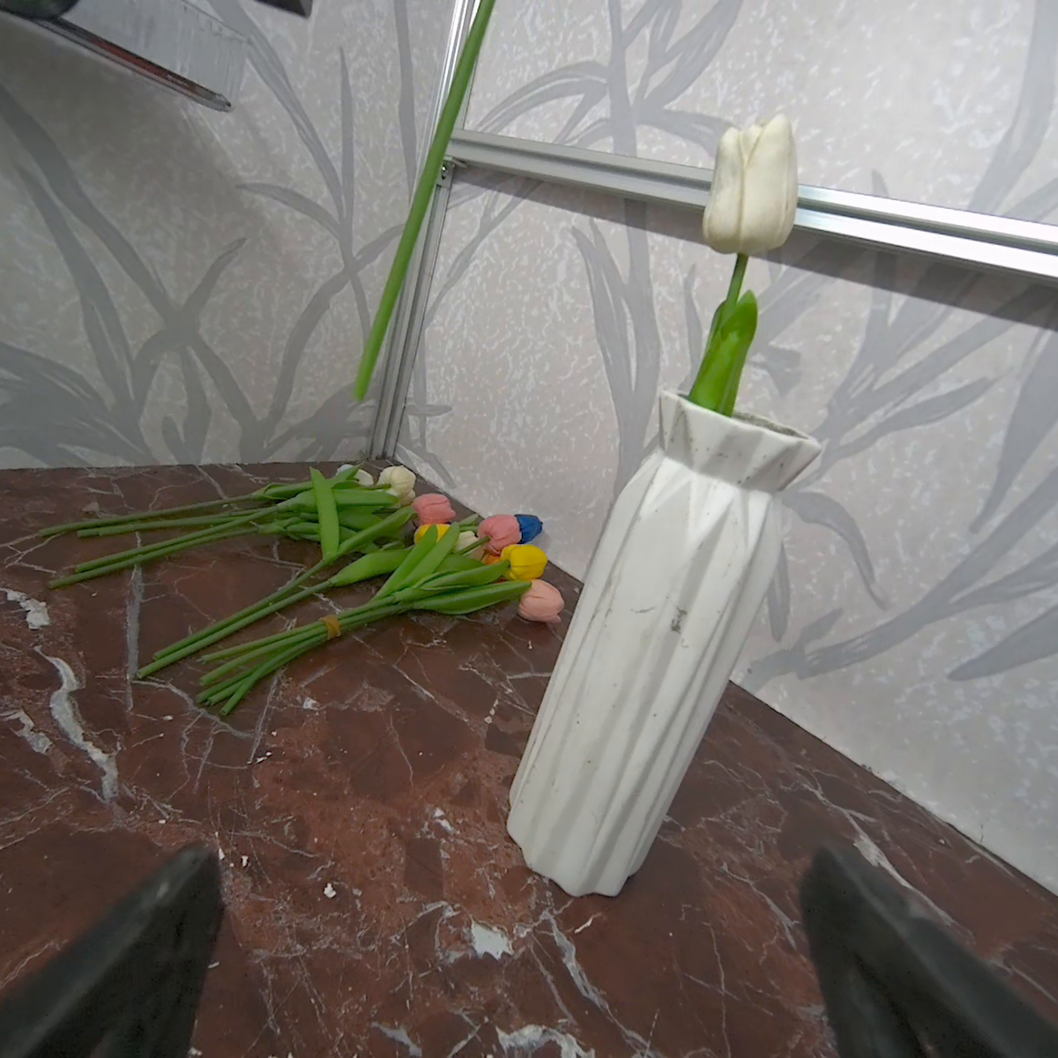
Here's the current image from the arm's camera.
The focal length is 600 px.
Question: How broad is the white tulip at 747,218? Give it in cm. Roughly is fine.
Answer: It's about 3 centimeters across.

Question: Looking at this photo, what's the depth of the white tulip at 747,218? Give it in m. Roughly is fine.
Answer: Estimated at 0.22 meters.

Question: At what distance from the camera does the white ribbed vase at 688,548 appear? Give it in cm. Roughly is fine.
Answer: 25 centimeters.

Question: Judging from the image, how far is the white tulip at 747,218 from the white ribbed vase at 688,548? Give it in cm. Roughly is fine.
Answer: Just about 12 centimeters.

